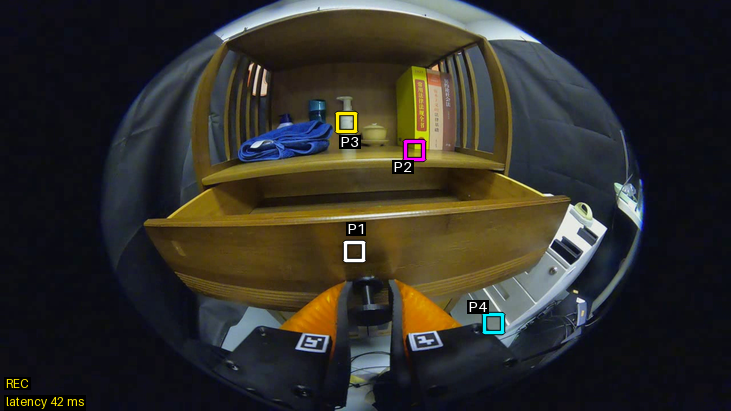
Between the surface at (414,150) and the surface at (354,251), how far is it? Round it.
36cm.
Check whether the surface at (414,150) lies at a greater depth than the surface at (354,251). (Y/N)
Y.
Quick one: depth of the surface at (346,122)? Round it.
50cm.
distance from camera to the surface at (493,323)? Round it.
41cm.
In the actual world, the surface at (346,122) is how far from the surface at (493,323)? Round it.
89cm.
